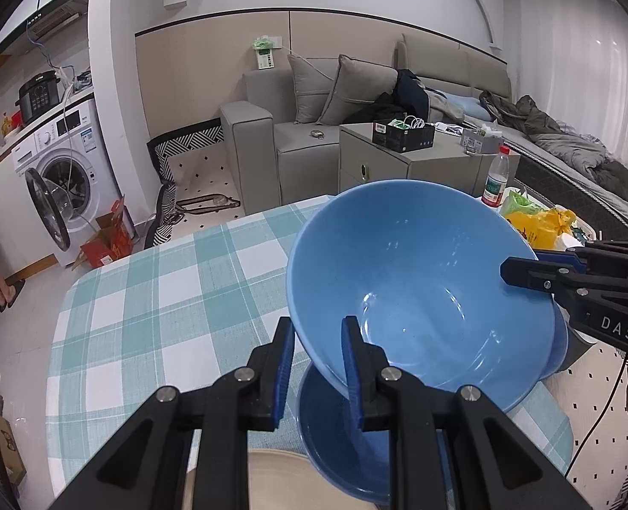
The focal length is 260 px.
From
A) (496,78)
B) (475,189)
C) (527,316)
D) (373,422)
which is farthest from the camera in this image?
(496,78)

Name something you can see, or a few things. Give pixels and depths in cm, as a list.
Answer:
- checked tabletop (159, 297): 36.8 cm
- large blue bowl (419, 288): 19.7 cm

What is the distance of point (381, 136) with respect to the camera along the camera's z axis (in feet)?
2.340

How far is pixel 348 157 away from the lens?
961mm

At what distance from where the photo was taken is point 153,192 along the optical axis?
136.5 cm

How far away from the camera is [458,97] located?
1619 millimetres

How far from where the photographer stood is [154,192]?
1386mm

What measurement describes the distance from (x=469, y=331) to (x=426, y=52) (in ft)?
7.798

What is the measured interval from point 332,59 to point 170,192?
1411 millimetres

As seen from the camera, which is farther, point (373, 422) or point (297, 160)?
point (297, 160)

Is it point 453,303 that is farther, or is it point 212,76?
point 212,76

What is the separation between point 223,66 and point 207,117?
1.229 ft

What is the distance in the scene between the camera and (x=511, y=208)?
60.0cm

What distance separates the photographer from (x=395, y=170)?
0.724 meters

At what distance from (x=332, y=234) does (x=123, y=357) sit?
34.7cm

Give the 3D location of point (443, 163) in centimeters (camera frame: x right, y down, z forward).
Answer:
(38.7, -27.7, 68.6)

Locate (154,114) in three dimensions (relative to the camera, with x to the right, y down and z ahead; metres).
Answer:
(-1.065, -0.936, 1.318)

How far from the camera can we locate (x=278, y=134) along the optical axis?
51.87 inches
